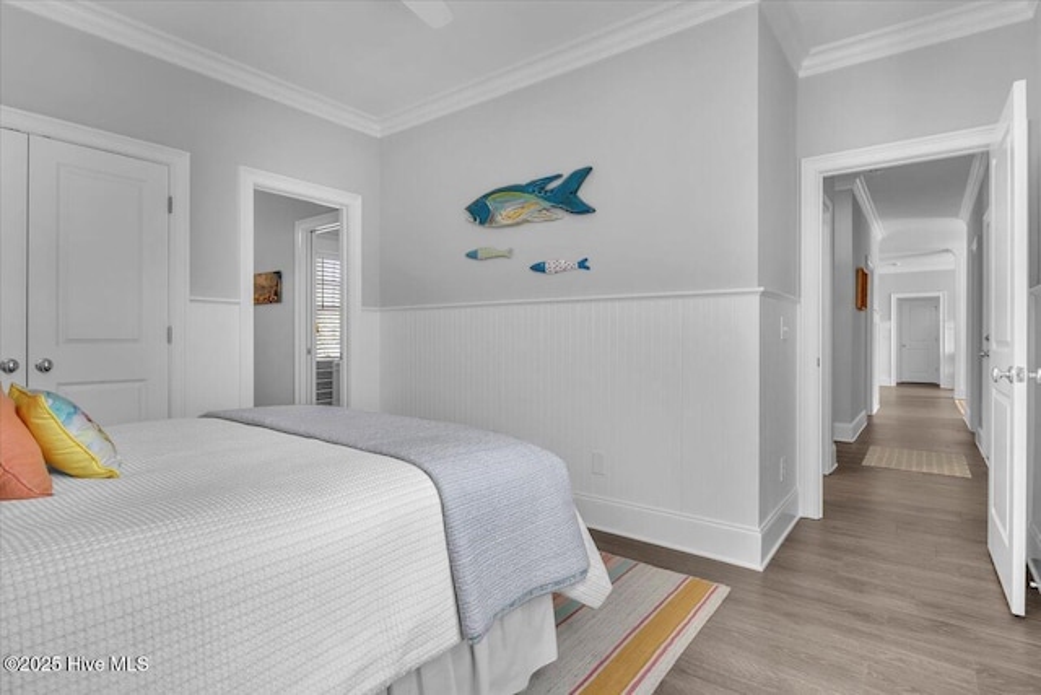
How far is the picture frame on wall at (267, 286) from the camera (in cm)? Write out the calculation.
Endpoints: (267, 271), (267, 305)
Real span ≈ 31.6 cm
Apparent span = 305 − 271 = 34 px
Focal length ≈ 560 px
Depth = focal length × real span ÷ apparent span = 560 × 31.6 ÷ 34 = 520.5 cm
